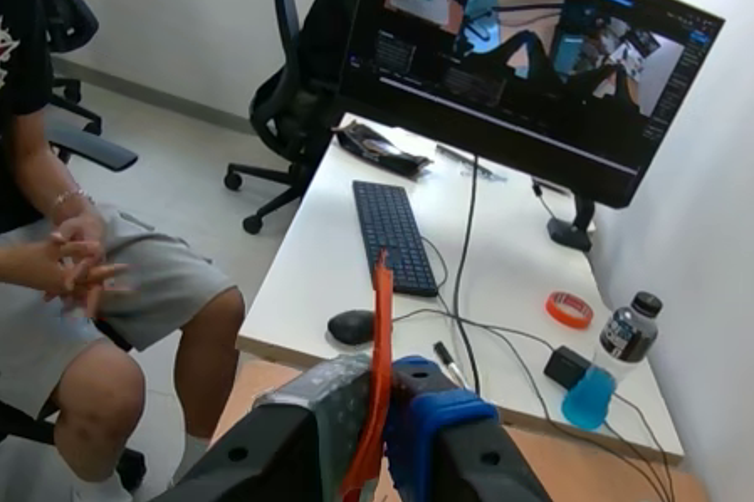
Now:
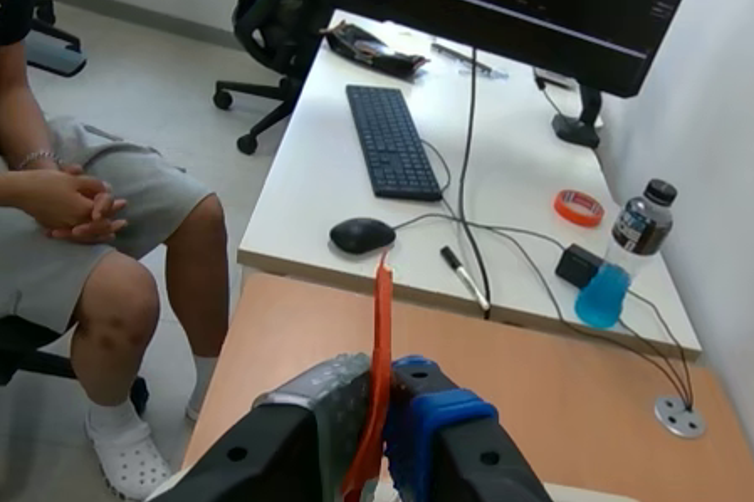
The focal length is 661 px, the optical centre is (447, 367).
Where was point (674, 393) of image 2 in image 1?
[656, 499]
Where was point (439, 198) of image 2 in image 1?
[435, 294]
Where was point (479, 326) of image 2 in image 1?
hidden
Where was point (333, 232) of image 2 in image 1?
[331, 323]
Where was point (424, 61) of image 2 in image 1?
[428, 162]
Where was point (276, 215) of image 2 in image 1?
[276, 300]
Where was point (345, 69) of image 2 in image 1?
[352, 165]
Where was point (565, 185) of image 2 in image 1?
[556, 287]
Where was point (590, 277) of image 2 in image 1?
[577, 379]
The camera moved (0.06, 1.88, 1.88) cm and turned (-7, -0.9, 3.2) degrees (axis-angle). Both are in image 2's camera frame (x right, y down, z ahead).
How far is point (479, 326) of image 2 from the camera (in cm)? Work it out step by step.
Same point in image 1: hidden, so can't triangulate
Depth ~ 89.6 cm
